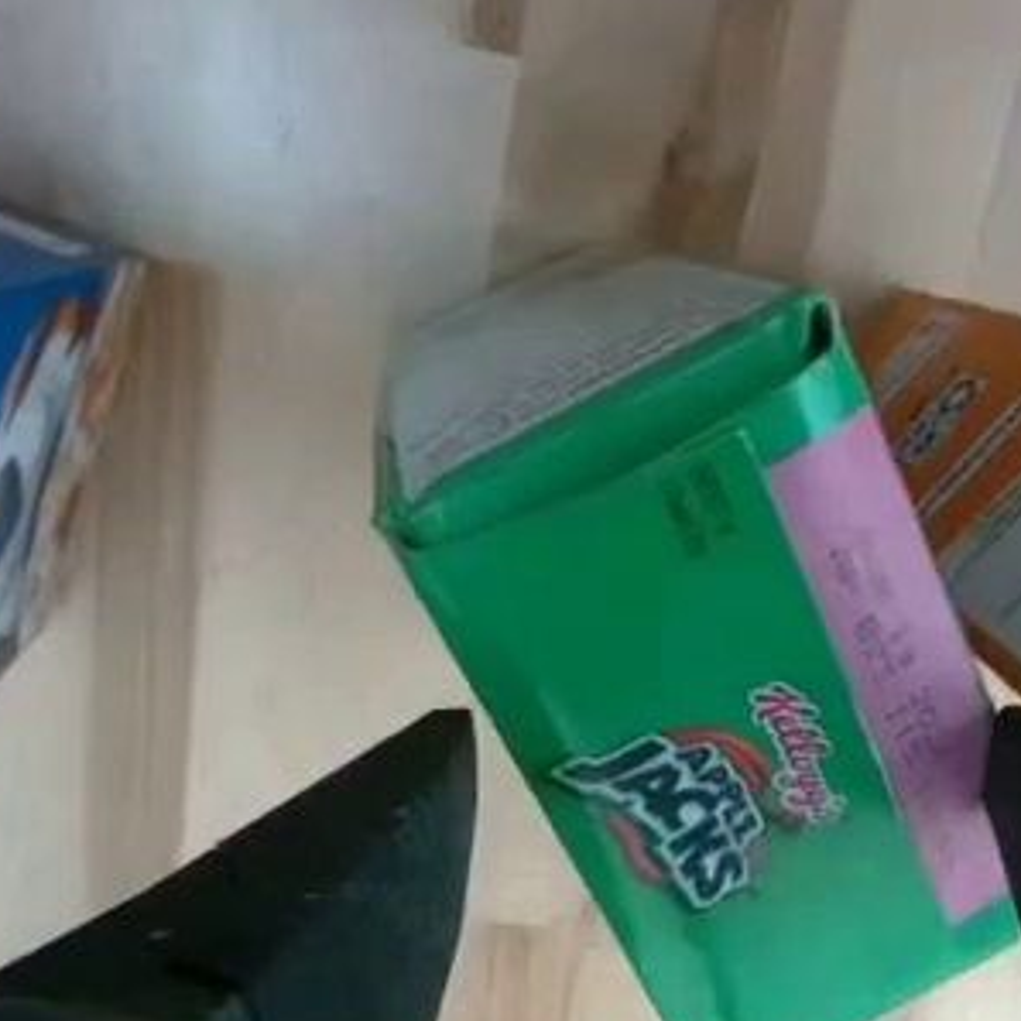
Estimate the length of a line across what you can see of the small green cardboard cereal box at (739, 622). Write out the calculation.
Physical size ≈ 4.0 cm
Edges: (510, 752), (916, 523)
Apparent size = sqrt((916 - 510)^2 + (752 - 523)^2) = 466 px
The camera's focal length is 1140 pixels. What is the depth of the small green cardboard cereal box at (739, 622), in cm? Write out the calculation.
Depth = focal length * physical size / apparent size = 1140 * 4.0 / 466 = 9.8 cm
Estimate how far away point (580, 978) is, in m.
0.255
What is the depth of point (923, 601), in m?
0.099
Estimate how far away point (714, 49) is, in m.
0.191
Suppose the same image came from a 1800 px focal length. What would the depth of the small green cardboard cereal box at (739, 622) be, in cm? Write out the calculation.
Depth = focal length * physical size / apparent size = 1800 * 4.0 / 466 = 15.5 cm
